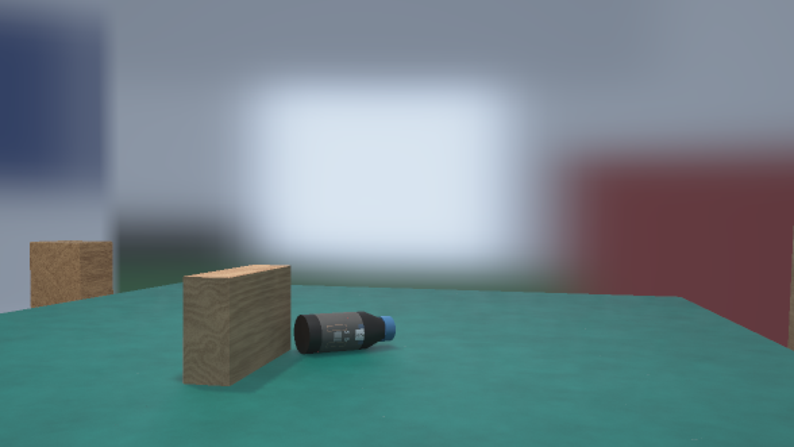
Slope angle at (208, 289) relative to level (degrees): 90 degrees
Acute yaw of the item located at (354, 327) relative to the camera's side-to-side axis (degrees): 31 degrees
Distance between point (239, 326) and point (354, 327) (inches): 7 in
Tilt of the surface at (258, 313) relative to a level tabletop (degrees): 90 degrees
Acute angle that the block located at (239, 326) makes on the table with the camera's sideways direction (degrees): 82 degrees
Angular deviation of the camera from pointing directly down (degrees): 90 degrees
